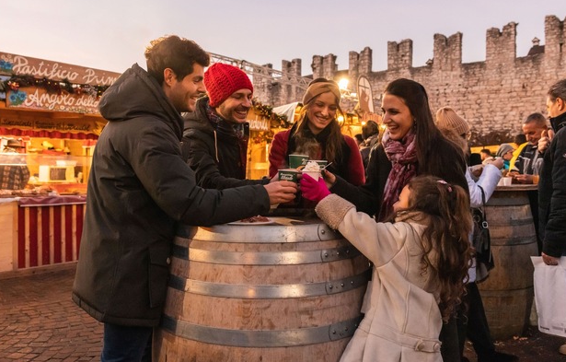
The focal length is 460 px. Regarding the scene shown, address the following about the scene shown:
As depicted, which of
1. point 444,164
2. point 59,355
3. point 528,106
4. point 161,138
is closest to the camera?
point 161,138

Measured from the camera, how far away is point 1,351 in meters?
3.57

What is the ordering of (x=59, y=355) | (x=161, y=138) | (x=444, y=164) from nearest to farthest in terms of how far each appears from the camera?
(x=161, y=138) < (x=444, y=164) < (x=59, y=355)

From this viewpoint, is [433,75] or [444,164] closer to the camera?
[444,164]

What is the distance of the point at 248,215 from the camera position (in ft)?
5.10

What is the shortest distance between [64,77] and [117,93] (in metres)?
5.46

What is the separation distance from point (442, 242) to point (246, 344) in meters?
0.79

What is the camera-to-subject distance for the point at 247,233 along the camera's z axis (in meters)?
1.52

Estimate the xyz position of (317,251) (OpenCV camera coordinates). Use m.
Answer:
(0.12, 0.23, 1.56)

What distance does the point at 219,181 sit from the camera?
210cm

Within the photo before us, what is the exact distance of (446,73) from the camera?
73.3ft

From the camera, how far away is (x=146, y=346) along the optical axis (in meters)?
1.91

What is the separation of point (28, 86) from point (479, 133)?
68.7ft

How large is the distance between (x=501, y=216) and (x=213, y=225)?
2722 mm

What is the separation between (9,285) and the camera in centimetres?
539

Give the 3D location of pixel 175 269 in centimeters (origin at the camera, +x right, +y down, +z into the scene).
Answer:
(-38, 31, 164)

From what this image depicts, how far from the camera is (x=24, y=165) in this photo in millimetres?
6491

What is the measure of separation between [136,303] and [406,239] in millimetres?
962

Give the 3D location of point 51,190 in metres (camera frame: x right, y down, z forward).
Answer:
(-3.27, 0.13, 6.58)

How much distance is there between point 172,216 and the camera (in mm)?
1500

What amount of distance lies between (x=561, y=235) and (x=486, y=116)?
838 inches

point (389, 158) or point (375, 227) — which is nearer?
point (375, 227)

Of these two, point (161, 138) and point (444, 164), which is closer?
point (161, 138)
